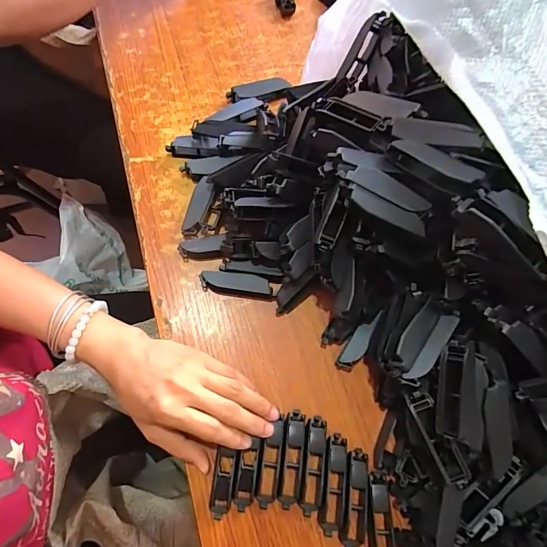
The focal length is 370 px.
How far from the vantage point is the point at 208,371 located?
0.997 feet

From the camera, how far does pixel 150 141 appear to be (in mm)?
403

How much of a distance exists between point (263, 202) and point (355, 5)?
187mm

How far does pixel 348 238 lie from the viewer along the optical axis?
0.33 m

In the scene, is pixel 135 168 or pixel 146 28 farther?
pixel 146 28

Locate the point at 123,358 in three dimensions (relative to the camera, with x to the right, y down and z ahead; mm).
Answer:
(-133, 75, 310)

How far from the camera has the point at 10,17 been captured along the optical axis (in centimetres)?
33.1

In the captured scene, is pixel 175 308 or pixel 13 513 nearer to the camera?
pixel 13 513

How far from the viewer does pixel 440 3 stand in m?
0.28

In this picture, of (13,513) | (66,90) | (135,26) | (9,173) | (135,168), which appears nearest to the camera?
(13,513)

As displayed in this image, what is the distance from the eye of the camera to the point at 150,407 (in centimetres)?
28.0

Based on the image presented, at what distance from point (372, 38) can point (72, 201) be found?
51.7cm

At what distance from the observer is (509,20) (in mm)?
271

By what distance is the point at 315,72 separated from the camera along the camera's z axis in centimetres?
40.0

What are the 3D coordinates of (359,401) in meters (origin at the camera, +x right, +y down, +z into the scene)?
(0.076, 0.119, 0.351)

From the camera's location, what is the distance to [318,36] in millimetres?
346

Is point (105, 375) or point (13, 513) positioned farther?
point (105, 375)

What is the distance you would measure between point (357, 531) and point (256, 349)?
0.17 meters

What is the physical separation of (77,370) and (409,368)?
32.8cm

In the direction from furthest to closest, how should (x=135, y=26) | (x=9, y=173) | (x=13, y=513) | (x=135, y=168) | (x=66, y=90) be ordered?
(x=9, y=173) > (x=66, y=90) > (x=135, y=26) > (x=135, y=168) > (x=13, y=513)

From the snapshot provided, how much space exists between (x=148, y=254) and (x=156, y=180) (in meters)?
0.09

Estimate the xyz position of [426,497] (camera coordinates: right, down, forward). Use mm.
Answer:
(116, 174, 300)

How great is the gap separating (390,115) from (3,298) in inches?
14.20
